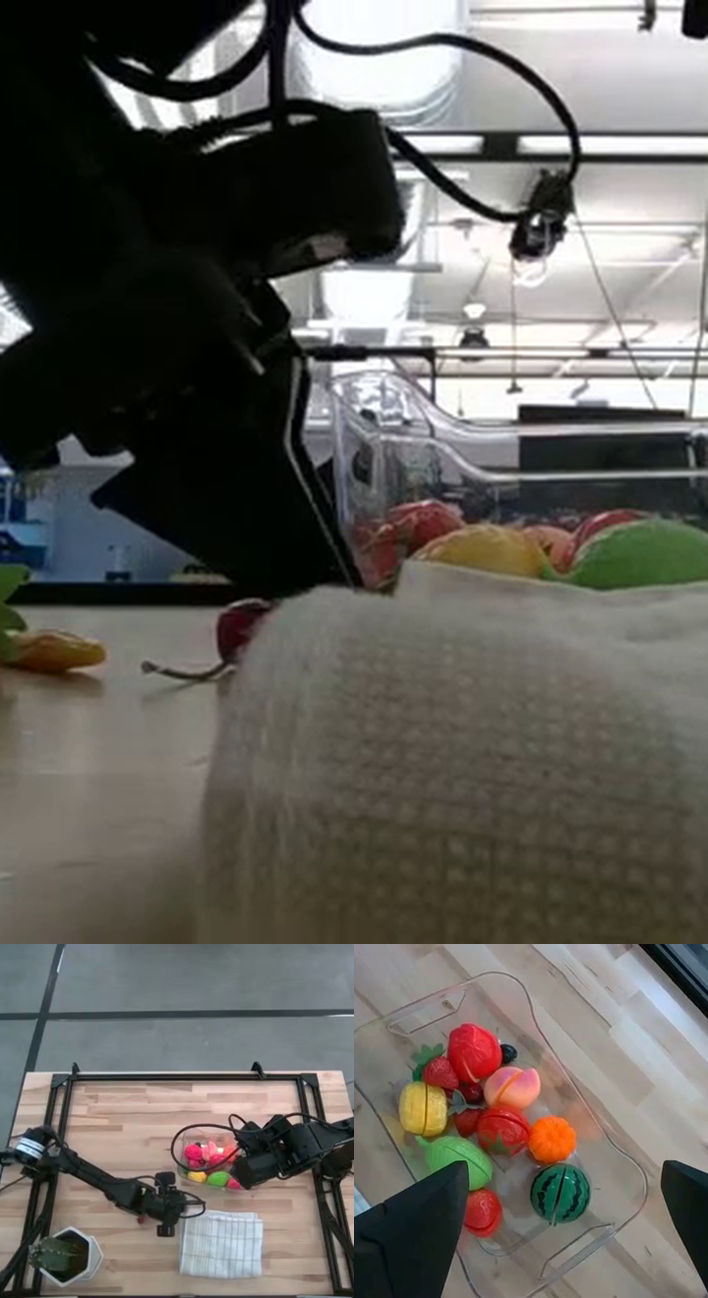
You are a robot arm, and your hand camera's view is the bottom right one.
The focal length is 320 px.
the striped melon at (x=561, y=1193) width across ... 0.060 m.
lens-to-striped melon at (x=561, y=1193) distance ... 0.304 m.
